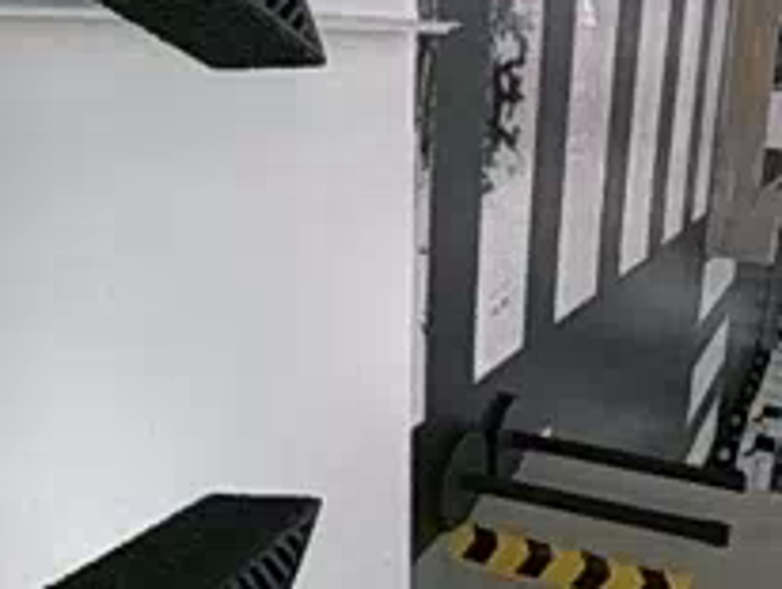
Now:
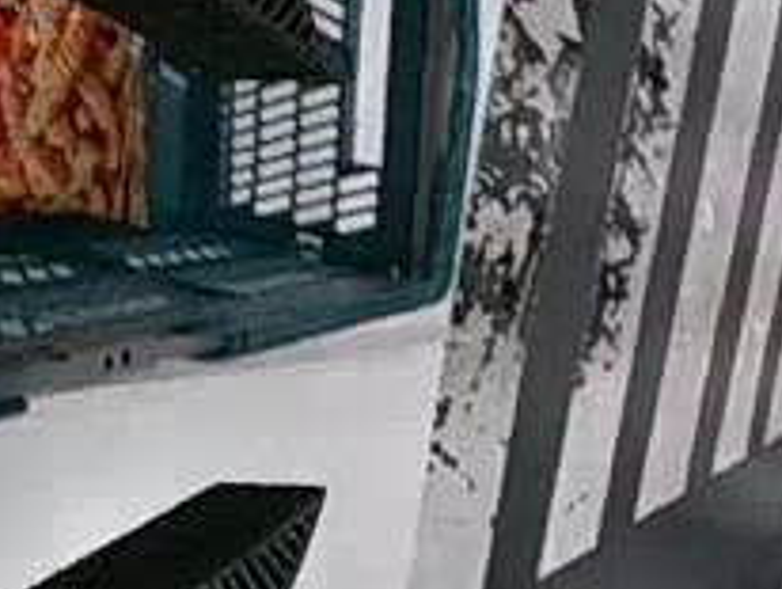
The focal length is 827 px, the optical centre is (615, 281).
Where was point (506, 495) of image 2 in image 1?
[433, 303]
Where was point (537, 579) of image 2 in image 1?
[473, 381]
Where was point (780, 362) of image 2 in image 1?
[670, 161]
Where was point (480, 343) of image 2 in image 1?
hidden
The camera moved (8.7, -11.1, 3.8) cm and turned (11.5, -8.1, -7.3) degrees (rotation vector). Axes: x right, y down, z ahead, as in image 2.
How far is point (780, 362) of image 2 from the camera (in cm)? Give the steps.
Same point in image 1: (670, 161)
Lens distortion: small
With the camera's turn undone = (670, 161) rotated by (-11.5, 8.1, 7.3) degrees = (793, 343)
Shift in y = 343 - 362 = -19 px
Pixels from centre = 343 - 281 = 62 px
Depth = (focal length * move down - pixels from centre * move ahead) / shift = (827 * (-11.1) - 62 * 3.8) / (-19) = (-9179.7 - 235.6) / (-19) = -9415.3 / (-19) = 495.5 cm
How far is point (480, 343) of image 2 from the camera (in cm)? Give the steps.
Same point in image 1: hidden, so can't triangulate
Estimated depth ≈ 204.3 cm
